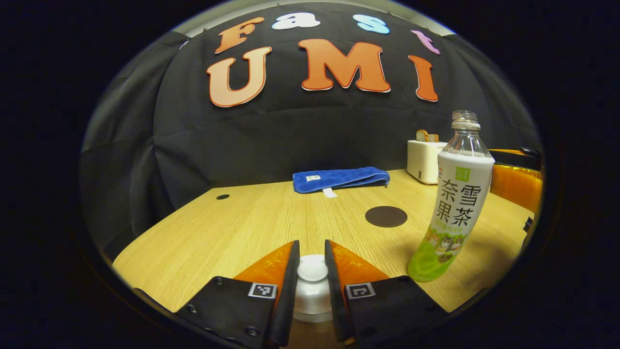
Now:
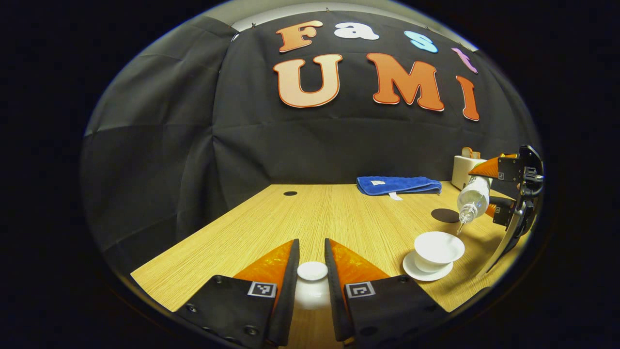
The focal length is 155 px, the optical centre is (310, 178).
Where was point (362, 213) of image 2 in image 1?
[281, 215]
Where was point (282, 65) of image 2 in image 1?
[214, 66]
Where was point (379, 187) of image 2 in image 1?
[312, 183]
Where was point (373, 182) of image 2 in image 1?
[307, 178]
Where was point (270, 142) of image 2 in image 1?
[202, 145]
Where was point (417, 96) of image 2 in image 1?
[356, 78]
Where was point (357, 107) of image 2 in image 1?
[286, 98]
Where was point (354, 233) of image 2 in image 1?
[258, 241]
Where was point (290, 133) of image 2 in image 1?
[220, 134]
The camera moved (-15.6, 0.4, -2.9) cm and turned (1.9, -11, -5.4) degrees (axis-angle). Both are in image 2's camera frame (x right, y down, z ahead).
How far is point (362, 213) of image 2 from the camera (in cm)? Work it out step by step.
Same point in image 1: (281, 215)
Lens distortion: too large to triangulate
Estimated depth ≈ 40.8 cm
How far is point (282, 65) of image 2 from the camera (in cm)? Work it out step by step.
Same point in image 1: (214, 66)
Lens distortion: too large to triangulate
Estimated depth ≈ 51.9 cm
